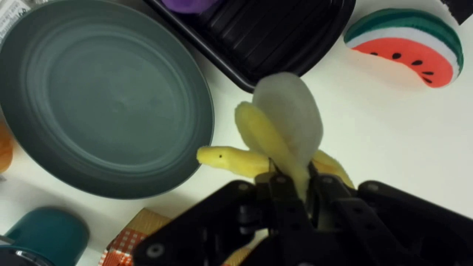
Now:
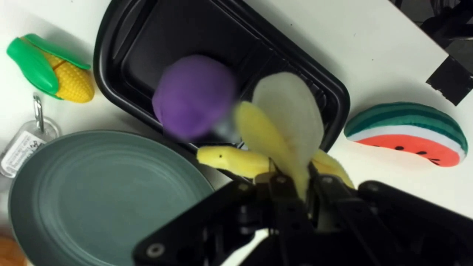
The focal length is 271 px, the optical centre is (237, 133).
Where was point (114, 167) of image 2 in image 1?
[105, 52]
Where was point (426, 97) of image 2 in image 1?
[432, 12]
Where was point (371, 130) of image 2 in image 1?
[371, 35]
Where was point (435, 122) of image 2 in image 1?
[436, 29]
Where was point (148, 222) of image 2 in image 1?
[137, 119]
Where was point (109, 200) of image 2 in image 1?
[99, 89]
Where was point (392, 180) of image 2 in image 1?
[382, 101]
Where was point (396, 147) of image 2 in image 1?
[393, 54]
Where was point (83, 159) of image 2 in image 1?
[74, 38]
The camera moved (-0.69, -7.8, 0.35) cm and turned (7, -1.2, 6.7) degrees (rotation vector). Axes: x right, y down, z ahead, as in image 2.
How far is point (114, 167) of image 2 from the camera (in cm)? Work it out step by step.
Same point in image 1: (105, 52)
Lens distortion: small
Corrected for the turn = (105, 52) rotated by (-7, 1.2, -6.7) degrees = (109, 102)
Parallax in y = 102 - 167 = -65 px
Pixels from centre = 102 - 133 = -31 px
Depth = (focal length × move down - pixels from centre × move ahead) / parallax = (271 × (-7.8) - (-31) × 0.35) / (-65) = (-2113.8 - (-10.85)) / (-65) = -2102.95 / (-65) = 32.4 cm
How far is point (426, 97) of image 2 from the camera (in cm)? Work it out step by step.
Same point in image 1: (432, 12)
Lens distortion: small
Corrected for the turn = (432, 12) rotated by (-7, 1.2, -6.7) degrees = (418, 27)
Parallax in y = 27 - 97 = -70 px
Pixels from centre = 27 - 133 = -106 px
Depth = (focal length × move down - pixels from centre × move ahead) / parallax = (271 × (-7.8) - (-106) × 0.35) / (-70) = (-2113.8 - (-37.1)) / (-70) = -2076.7 / (-70) = 29.7 cm
